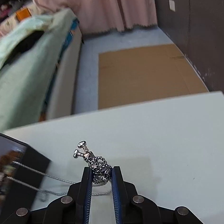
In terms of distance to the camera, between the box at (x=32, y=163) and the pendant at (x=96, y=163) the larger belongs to the box.
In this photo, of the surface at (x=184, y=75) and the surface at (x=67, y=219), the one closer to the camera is the surface at (x=67, y=219).
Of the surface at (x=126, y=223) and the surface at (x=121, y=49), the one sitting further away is the surface at (x=121, y=49).
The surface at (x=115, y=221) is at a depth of 13 cm.
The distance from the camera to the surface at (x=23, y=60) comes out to 49 cm.
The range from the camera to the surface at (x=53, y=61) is 60 cm.
